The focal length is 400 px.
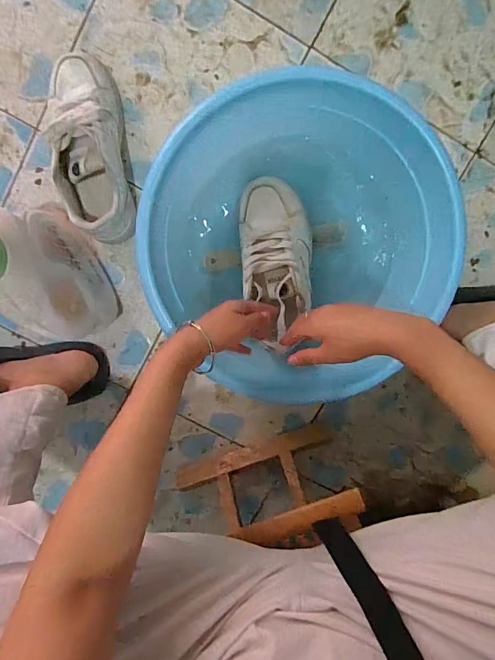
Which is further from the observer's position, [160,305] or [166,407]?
[160,305]

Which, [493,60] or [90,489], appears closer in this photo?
[90,489]

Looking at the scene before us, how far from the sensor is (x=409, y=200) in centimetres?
54.4

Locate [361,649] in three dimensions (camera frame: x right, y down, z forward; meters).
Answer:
(0.091, 0.256, 0.319)

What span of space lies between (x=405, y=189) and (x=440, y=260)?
110mm

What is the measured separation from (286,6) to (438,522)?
27.82 inches

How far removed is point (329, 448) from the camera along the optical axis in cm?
71.5

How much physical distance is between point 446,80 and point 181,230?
0.47 metres

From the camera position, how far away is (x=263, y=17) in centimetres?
58.0

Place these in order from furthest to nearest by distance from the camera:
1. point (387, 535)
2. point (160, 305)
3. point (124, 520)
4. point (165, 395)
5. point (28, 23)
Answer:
point (28, 23) → point (160, 305) → point (387, 535) → point (165, 395) → point (124, 520)

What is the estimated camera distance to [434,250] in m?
0.53

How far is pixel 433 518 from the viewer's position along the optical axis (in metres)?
0.42

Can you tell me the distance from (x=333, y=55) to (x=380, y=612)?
2.305ft

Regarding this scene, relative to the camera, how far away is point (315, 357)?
424 millimetres

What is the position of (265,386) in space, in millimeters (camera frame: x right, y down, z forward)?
(27, 84, 589)

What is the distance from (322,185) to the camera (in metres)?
0.61

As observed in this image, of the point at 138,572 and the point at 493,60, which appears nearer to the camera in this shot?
the point at 138,572

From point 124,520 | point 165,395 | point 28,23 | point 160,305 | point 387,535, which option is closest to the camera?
point 124,520

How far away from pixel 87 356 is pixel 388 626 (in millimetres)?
491

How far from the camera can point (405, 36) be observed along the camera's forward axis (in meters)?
0.59

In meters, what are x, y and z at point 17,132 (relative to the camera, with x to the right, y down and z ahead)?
(-0.344, -0.294, 0.594)

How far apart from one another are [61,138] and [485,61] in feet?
2.06

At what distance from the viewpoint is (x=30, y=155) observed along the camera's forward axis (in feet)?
1.97
